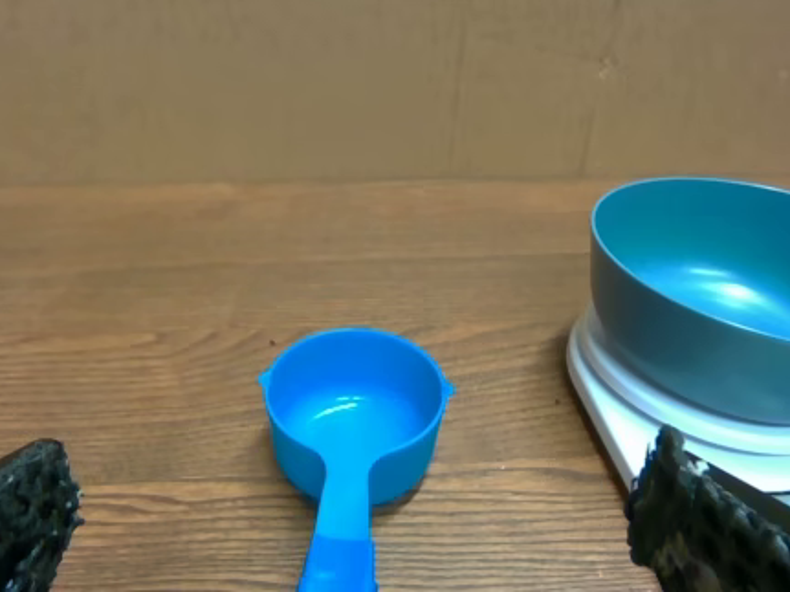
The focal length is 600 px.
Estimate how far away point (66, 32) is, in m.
0.532
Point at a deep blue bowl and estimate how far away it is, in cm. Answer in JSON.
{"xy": [774, 299], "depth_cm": 35.7}
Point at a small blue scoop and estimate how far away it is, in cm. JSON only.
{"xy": [358, 391], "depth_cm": 32.2}
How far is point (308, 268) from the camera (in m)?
0.467
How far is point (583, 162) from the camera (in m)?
0.638
